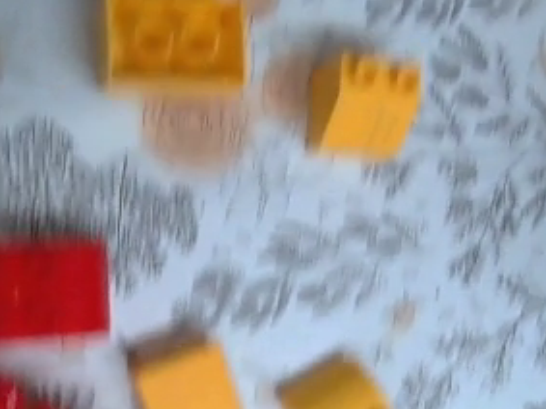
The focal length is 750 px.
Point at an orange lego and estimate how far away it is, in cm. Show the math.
Position in the image: (363, 95)
Opposite edges: (310, 98), (413, 113)
Size in the image = √((413 − 310)² + (113 − 98)²) = 104 px
Real size ≈ 3.8 cm
Depth = focal length × real size / size in the image = 750 × 3.8 / 104 = 27.4 cm
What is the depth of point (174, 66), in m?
0.255
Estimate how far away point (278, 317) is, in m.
0.282
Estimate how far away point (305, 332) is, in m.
0.285
